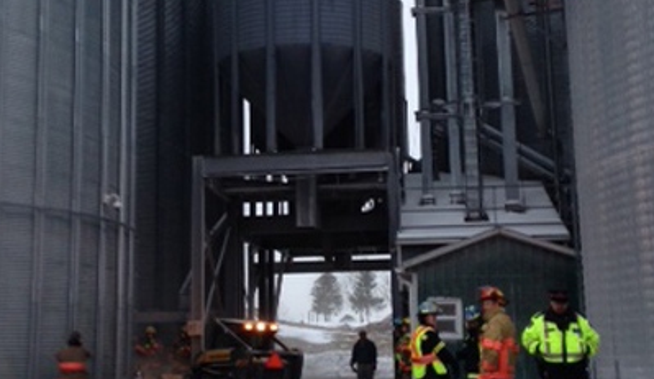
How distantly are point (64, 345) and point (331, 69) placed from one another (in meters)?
11.1

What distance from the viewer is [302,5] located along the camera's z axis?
2534 centimetres

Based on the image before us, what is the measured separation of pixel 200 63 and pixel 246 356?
11806 mm

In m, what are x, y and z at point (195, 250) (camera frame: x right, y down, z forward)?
(-2.86, 1.32, 24.11)

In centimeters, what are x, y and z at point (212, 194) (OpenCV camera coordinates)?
(-268, 11, 2579)

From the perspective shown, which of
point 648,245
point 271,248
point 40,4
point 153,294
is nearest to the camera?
point 648,245

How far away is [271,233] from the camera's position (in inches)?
1123

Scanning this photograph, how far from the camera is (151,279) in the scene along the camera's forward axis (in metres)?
26.4

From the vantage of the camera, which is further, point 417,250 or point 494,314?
point 417,250

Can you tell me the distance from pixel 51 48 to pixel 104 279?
382cm

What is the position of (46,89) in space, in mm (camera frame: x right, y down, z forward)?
(-4182, -1492, 16472)

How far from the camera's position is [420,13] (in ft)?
88.8

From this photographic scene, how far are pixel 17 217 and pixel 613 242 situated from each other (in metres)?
8.27

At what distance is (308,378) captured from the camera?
46819 millimetres

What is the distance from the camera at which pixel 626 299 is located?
535 inches

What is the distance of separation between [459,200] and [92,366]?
9.99 m

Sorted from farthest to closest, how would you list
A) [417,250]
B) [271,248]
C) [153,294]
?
1. [271,248]
2. [153,294]
3. [417,250]

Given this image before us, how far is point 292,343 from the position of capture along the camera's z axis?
77.9 metres

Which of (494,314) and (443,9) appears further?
(443,9)

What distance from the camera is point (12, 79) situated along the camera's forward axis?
52.1ft

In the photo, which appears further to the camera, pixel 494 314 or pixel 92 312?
pixel 92 312

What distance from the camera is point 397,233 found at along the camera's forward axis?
74.7 feet

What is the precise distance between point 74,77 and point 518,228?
9722mm
